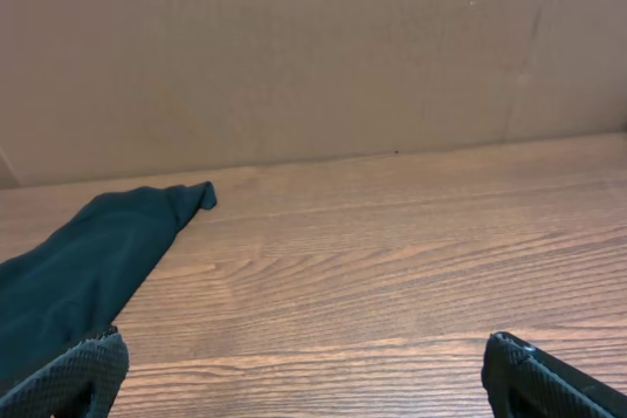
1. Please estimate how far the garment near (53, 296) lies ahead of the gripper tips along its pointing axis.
203 millimeters
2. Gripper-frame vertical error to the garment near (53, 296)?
down: 149 millimeters
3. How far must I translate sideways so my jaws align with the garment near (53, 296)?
left: 231 millimeters
